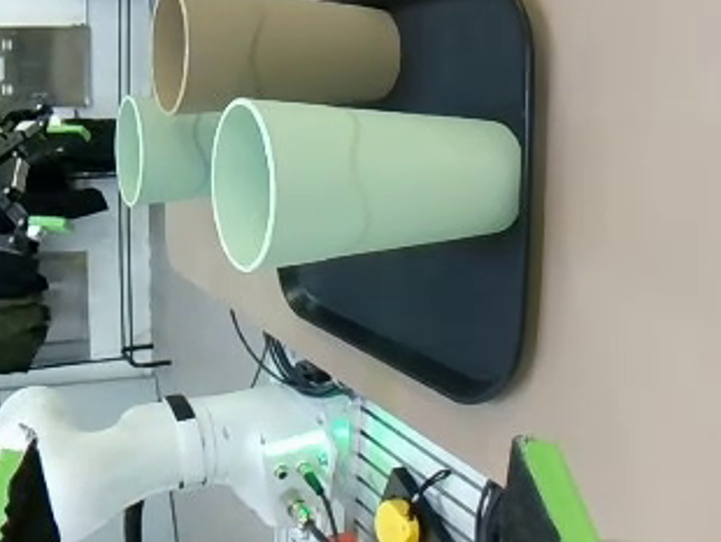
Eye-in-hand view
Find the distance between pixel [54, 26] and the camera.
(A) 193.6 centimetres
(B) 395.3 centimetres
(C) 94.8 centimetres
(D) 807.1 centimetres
B
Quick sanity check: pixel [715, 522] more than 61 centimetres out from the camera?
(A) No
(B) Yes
A
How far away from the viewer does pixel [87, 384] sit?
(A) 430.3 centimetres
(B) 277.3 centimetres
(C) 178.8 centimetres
A
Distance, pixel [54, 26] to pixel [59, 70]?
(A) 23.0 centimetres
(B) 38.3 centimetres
A
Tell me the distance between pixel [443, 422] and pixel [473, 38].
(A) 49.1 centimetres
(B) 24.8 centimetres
B
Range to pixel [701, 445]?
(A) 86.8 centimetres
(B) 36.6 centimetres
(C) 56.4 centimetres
B
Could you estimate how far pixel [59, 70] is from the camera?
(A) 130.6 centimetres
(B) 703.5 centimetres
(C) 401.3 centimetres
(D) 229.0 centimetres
C
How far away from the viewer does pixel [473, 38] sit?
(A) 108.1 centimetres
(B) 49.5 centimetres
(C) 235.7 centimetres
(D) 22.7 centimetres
B
